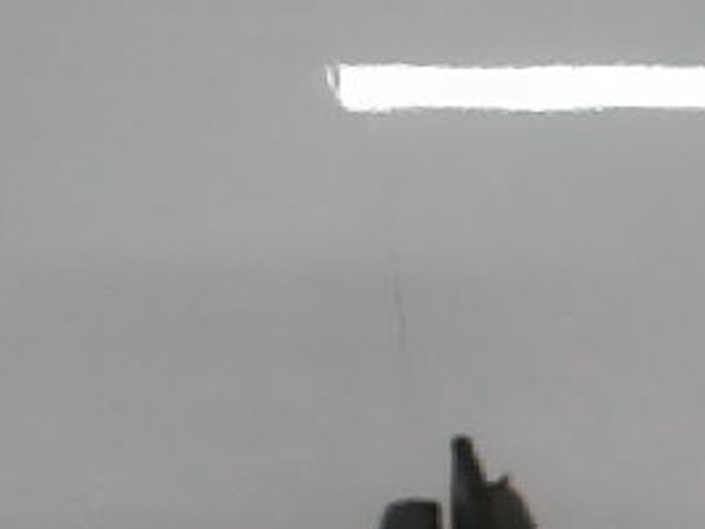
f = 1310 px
### Compute the depth of the surface at column 554, row 525 in camera coordinates.
The surface at column 554, row 525 sits about 328 millimetres away.

### the surface at column 655, row 322 further than 200 millimetres from cam
Answer yes or no.
yes

### I'd like the distance from the camera to the surface at column 25, row 272.
326 millimetres or so.

### Work out how far the surface at column 163, row 325 is from the camera's viewpoint.
The surface at column 163, row 325 sits about 325 millimetres away.

### Camera distance of the surface at column 208, row 381?
Maybe 326 millimetres.

